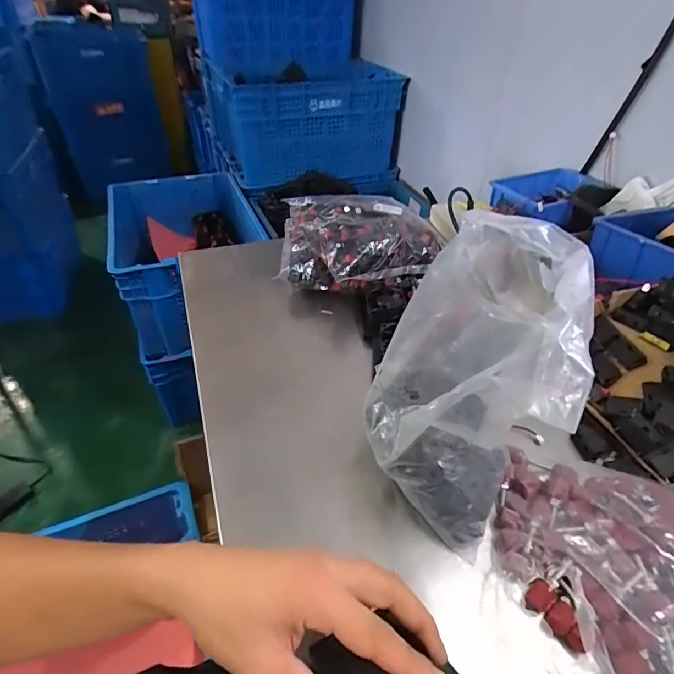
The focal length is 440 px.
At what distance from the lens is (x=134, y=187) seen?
1.571 m

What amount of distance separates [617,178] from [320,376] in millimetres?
706

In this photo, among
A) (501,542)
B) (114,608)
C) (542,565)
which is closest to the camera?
(114,608)

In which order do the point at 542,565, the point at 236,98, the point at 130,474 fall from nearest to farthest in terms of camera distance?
the point at 542,565 < the point at 236,98 < the point at 130,474

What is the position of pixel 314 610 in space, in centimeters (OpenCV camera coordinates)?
(-1.2, 14.9, 23.8)

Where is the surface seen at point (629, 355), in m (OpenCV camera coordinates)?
(0.312, 0.020, 0.465)

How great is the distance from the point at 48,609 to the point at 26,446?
1397mm

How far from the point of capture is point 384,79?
1302 mm

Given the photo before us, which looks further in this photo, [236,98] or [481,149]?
[236,98]

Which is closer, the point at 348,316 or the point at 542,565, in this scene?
the point at 542,565

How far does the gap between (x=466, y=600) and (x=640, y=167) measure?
32.78 inches

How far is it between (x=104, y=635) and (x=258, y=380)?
32.4cm

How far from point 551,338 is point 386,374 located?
0.483ft

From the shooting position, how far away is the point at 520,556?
32.6 centimetres

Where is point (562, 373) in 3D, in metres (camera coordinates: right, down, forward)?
(0.132, 0.021, 0.256)

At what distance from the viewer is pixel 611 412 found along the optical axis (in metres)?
0.451

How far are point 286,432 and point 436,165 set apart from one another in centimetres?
109.5

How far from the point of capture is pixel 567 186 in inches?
33.50

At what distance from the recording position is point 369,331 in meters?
0.567

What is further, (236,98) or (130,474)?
(130,474)

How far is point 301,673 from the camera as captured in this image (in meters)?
0.231

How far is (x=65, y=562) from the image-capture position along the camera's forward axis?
285 millimetres

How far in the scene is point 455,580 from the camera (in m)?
0.338
